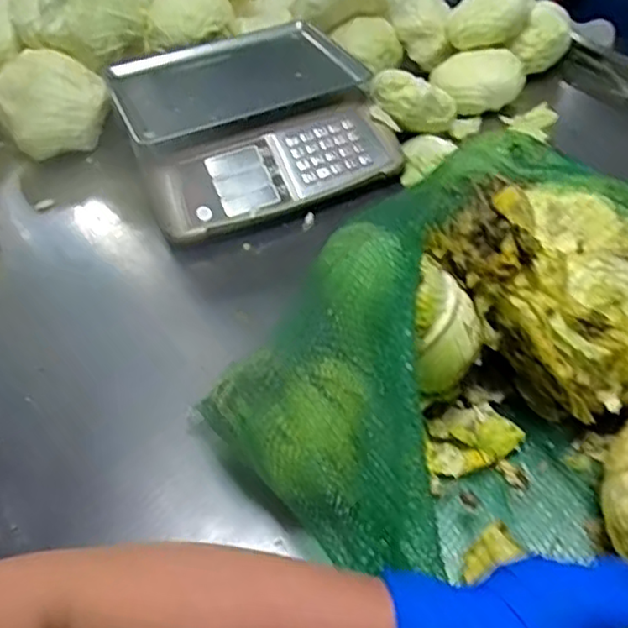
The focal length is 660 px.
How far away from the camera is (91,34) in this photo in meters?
1.085

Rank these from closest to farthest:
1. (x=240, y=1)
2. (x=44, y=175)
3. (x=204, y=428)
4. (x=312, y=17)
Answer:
(x=204, y=428) → (x=44, y=175) → (x=312, y=17) → (x=240, y=1)

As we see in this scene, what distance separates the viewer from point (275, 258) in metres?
0.912

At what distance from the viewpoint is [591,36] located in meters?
2.186

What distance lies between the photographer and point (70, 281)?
2.869ft

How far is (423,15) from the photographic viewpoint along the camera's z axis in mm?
1076

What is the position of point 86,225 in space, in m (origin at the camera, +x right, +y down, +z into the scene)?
(-0.328, -0.128, 0.957)

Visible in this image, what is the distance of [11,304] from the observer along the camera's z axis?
847 millimetres

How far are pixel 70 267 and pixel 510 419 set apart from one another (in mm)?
600

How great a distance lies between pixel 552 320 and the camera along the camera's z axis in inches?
21.72

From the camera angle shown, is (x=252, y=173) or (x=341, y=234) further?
(x=252, y=173)

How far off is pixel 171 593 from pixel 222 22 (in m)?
1.035

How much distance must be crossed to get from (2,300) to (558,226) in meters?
0.675

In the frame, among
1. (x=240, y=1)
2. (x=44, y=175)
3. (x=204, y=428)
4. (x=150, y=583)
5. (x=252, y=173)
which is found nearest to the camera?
(x=150, y=583)

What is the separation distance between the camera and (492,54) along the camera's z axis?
1035mm

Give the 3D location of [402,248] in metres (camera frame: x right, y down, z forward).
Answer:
(0.074, -0.055, 0.554)

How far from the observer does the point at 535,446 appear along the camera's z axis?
2.009 ft

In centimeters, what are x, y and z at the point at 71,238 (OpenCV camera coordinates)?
(-34.3, -10.8, 93.8)

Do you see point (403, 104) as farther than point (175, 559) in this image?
Yes

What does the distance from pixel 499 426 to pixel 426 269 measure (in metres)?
0.166

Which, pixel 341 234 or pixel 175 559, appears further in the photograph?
pixel 341 234

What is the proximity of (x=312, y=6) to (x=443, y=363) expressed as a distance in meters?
0.773

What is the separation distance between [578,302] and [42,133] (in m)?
0.877
